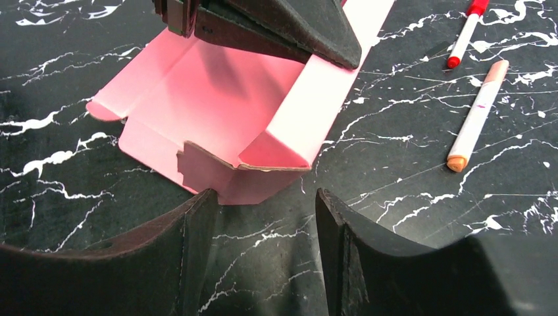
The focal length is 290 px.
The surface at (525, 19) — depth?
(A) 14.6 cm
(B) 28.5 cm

B

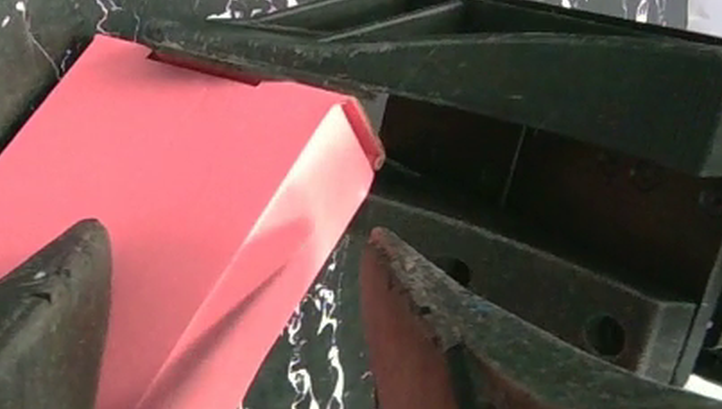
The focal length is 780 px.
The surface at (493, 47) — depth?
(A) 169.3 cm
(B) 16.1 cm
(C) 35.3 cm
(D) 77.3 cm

B

